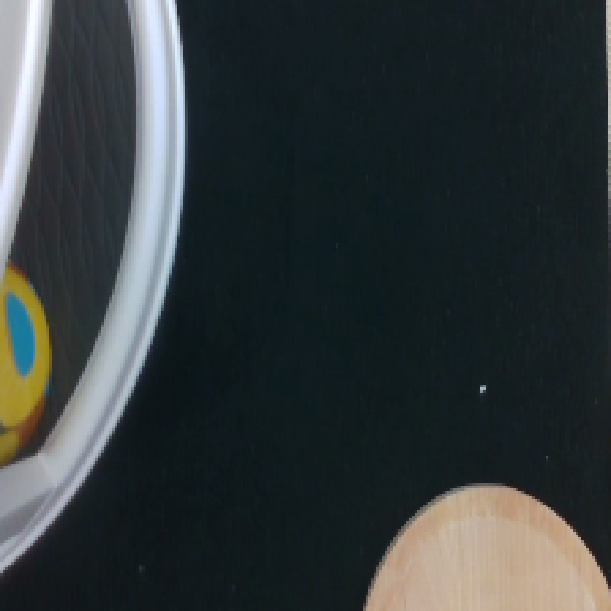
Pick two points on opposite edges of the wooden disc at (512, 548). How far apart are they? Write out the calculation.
Actual span ≈ 8.7 cm
Edge pixels: (388, 548), (585, 548)
Apparent span = 585 − 388 = 197 px
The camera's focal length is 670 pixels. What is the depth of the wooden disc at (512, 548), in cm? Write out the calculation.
Distance from the camera = focal length × actual span ÷ apparent span = 670 × 8.7 ÷ 197 = 29.6 cm
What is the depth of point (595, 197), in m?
0.306
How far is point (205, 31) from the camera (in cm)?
30.6
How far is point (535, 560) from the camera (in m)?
0.303
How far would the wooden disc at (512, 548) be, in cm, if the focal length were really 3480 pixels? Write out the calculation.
Distance from the camera = focal length × actual span ÷ apparent span = 3480 × 8.7 ÷ 197 = 153.7 cm
